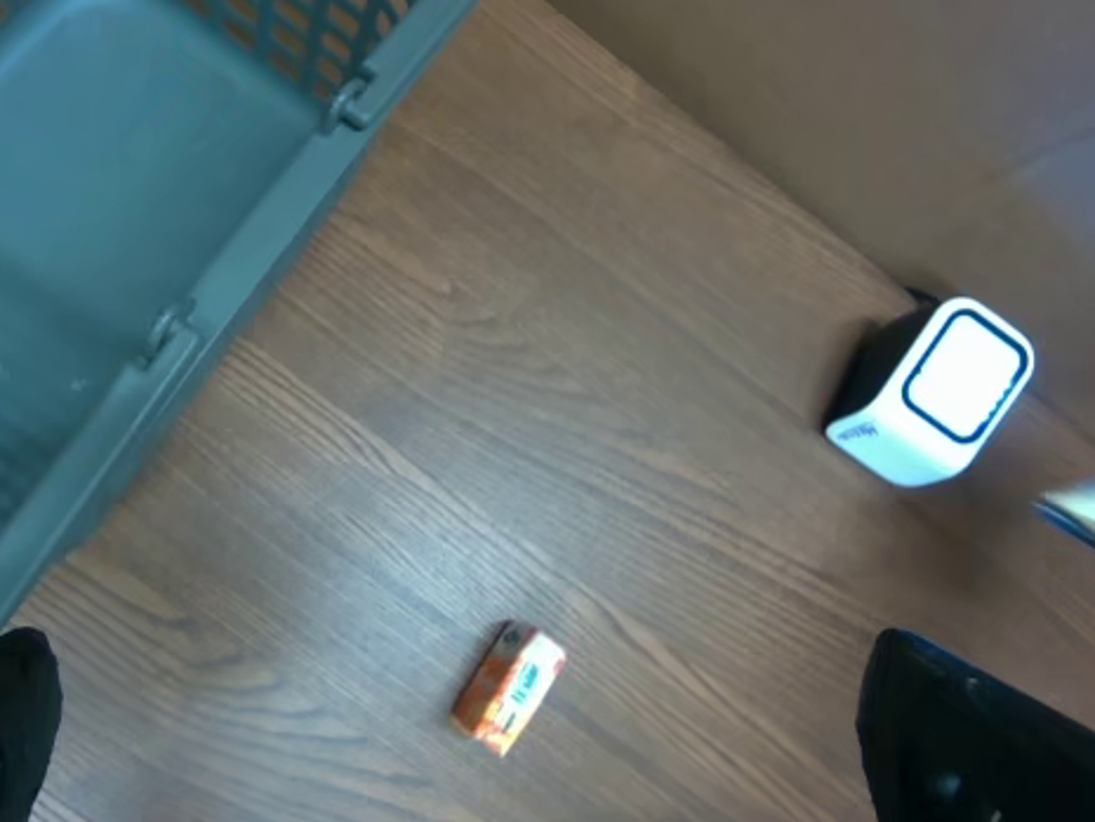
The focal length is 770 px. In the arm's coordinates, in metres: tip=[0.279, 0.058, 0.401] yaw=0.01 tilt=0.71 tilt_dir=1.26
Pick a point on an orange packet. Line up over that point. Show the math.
Orange packet: pixel (523, 660)
Where the gripper would land: (270, 587)
Offset right in the picture: about 0.153 m
Offset up in the picture: about -0.043 m
Picture right, in the arm's axes = (cos(yaw), sin(yaw)) = (cos(0.01), sin(0.01)) = (1.000, 0.010)
Picture up, in the arm's axes = (-sin(yaw), cos(yaw)) = (-0.010, 1.000)
Move = offset right * picture right + offset up * picture up = 0.153 * (1.000, 0.010) + (-0.043) * (-0.010, 1.000) = (0.153, -0.041) m
Goal = tip + move = (0.279, 0.058) + (0.153, -0.041) = (0.432, 0.017) m
Distance to move = sqrt(0.153^2 + (-0.041)^2) = 0.158 m
Already lined up (within 0.02 m)? 0.158 >= 0.02, so no
